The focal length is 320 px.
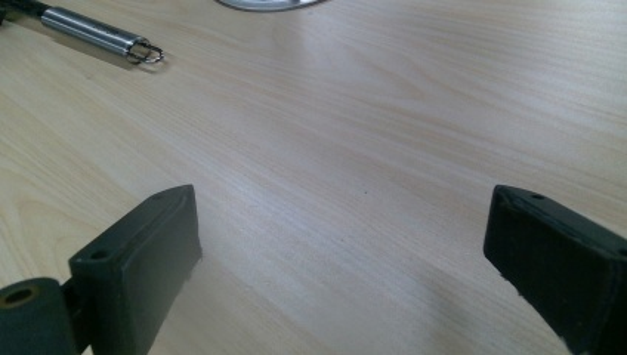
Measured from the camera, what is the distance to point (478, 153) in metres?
0.154

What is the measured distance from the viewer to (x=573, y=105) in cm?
16.2

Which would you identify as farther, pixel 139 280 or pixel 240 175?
pixel 240 175

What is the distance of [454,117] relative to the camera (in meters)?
0.167

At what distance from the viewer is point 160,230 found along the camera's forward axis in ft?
0.238

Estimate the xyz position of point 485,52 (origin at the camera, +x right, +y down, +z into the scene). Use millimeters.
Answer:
(102, -74, 189)

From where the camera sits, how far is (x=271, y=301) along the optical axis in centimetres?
12.9

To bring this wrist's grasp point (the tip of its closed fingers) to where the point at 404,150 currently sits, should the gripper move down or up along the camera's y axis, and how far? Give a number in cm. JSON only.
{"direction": "up", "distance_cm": 2.0}

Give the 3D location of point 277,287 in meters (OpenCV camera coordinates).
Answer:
(-0.015, 0.045, 0.131)

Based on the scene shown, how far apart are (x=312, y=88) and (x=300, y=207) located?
0.079 metres

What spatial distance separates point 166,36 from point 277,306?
8.47 inches

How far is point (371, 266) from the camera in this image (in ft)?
0.431

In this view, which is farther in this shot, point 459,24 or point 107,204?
point 459,24

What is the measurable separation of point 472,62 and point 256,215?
0.150 metres

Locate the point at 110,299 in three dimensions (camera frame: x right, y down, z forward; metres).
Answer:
(-0.037, 0.022, 0.058)

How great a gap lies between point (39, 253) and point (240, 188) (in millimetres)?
100

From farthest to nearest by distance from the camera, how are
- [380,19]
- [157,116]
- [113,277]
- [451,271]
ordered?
1. [380,19]
2. [157,116]
3. [451,271]
4. [113,277]

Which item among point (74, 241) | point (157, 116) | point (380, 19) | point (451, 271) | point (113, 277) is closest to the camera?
point (113, 277)

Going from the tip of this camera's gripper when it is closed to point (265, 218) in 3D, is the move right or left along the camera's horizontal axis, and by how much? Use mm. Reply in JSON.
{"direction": "left", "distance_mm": 31}

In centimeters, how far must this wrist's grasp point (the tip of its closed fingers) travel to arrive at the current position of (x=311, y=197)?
4.0

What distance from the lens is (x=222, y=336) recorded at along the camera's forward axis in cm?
12.4

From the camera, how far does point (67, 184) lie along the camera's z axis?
17.4 cm

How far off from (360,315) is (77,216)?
0.146 m

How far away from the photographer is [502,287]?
12.1 cm

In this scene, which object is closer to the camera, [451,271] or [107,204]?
[451,271]

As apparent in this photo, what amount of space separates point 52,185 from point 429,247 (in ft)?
0.646

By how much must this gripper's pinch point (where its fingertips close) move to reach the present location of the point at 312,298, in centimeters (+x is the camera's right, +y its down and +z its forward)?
(-0.9, 4.2, 1.5)
